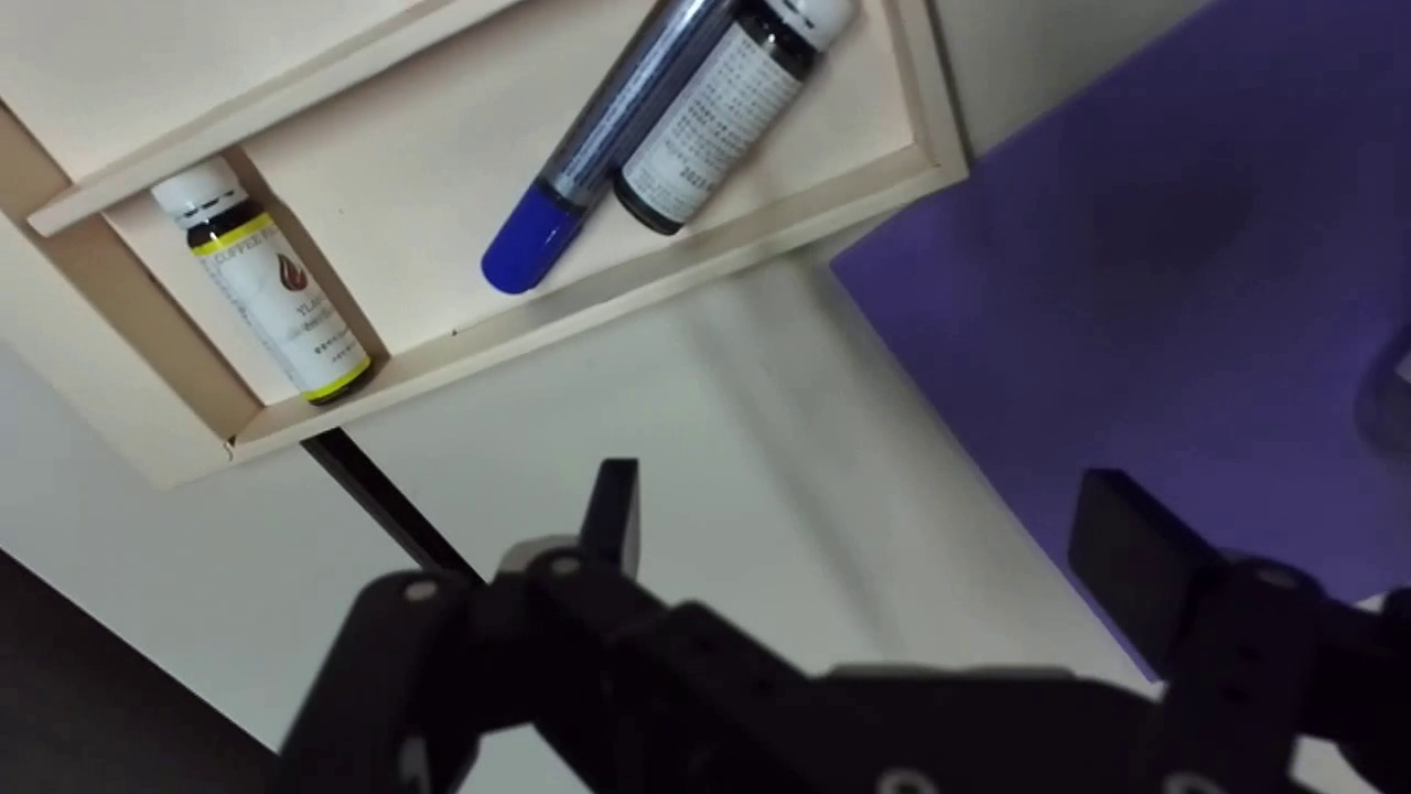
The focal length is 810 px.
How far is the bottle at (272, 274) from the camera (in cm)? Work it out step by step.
Actual span ≈ 2.3 cm
Opposite edges: (233, 303), (297, 257)
Apparent span = √((297 − 233)² + (303 − 257)²) = 79 px
Distance = focal length × actual span ÷ apparent span = 810 × 2.3 ÷ 79 = 23.6 cm
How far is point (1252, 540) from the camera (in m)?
0.314
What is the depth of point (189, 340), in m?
0.273
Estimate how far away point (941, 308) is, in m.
0.265
